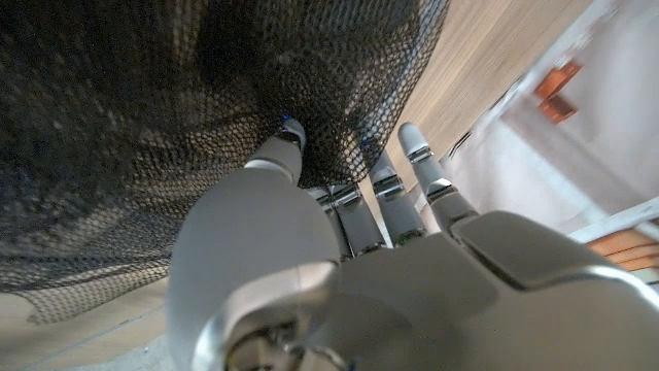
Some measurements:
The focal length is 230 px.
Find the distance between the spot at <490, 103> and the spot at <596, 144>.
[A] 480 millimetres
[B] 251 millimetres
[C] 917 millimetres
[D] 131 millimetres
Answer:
[D]
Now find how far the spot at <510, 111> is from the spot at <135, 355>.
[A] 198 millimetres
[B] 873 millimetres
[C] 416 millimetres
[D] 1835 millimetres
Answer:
[B]
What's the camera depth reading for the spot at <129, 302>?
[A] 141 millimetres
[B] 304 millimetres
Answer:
[B]
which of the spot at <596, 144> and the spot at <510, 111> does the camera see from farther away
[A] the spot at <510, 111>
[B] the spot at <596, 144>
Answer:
[A]
